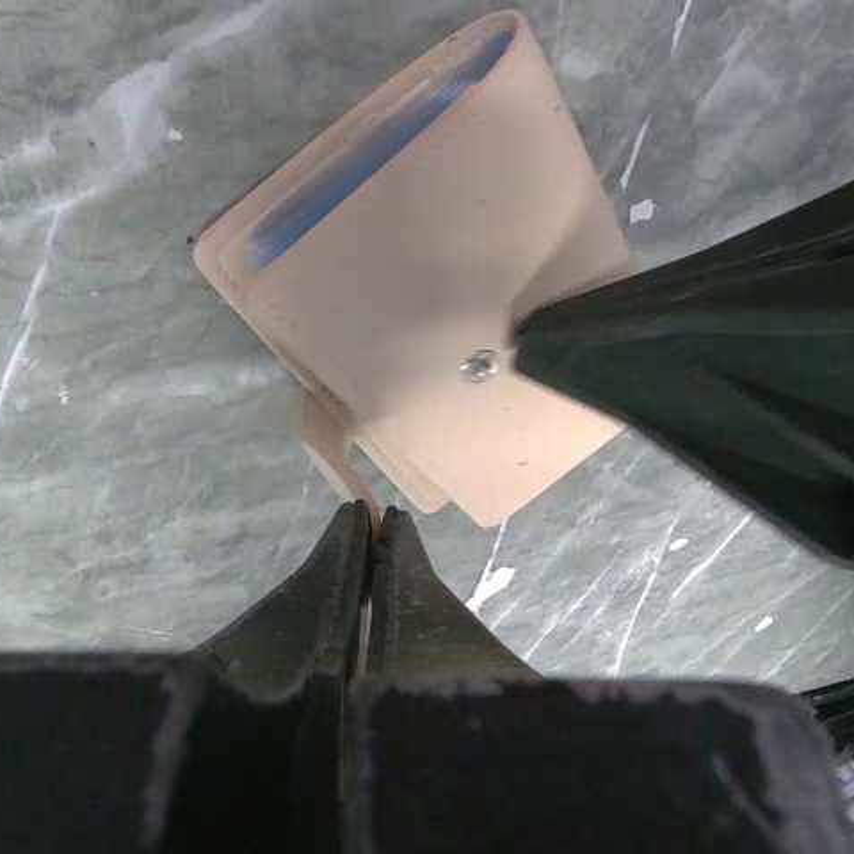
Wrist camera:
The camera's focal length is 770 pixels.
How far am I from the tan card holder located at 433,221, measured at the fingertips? 58 mm
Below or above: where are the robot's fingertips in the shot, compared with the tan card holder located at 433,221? below
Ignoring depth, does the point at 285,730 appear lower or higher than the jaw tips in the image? lower
